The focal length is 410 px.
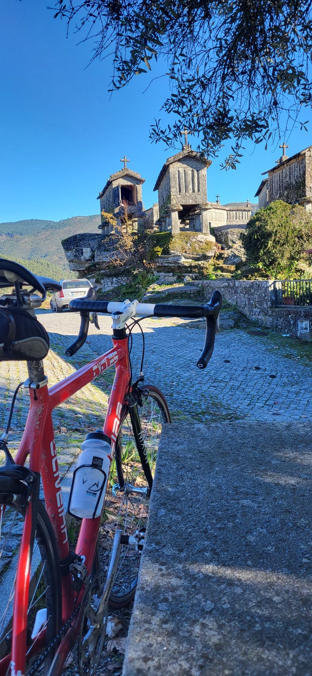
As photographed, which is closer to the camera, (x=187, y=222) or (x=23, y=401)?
(x=23, y=401)

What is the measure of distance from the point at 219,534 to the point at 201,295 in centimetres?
1793

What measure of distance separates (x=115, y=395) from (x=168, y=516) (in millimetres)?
646

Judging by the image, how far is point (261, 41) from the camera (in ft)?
12.5

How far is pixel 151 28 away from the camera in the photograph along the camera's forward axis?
3127 millimetres

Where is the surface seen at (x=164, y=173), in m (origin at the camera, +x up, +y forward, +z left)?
(11.66, 29.25, -0.59)

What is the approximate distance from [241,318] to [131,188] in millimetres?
25013

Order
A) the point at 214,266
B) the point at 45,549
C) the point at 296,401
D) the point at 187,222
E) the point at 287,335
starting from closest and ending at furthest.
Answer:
1. the point at 45,549
2. the point at 296,401
3. the point at 287,335
4. the point at 214,266
5. the point at 187,222

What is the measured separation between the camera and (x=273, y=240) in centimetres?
1647

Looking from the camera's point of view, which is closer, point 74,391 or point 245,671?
point 245,671

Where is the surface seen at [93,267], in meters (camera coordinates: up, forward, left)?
(5.46, 32.09, 4.90)

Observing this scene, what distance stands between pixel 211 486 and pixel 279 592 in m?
0.80

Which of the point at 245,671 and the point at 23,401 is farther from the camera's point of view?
the point at 23,401

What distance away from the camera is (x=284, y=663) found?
1157 millimetres

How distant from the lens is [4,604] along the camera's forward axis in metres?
1.75

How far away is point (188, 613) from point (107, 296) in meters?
26.1

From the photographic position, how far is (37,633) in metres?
1.43

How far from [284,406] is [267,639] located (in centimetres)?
555

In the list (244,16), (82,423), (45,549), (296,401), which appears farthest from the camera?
(296,401)

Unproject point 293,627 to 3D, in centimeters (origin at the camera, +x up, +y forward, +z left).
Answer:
(-90, 128, -43)

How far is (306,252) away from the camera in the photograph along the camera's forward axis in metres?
15.5

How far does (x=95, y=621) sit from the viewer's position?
162cm

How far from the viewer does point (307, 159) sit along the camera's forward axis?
2339cm
